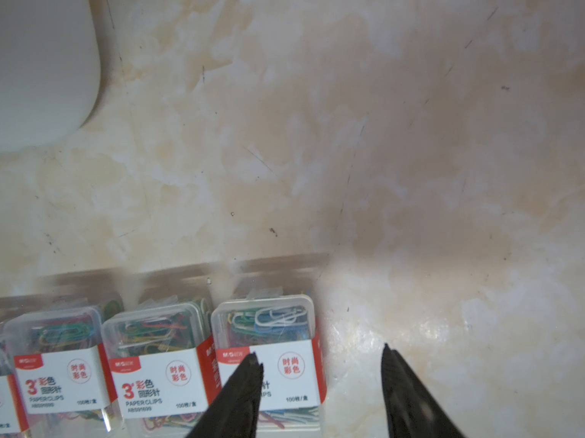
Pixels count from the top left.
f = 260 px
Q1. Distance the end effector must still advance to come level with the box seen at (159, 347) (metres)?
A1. ~0.027 m

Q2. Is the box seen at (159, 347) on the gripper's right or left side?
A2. Left

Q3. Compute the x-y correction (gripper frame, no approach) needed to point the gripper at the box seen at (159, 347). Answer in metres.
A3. 0.084 m left, then 0.023 m down

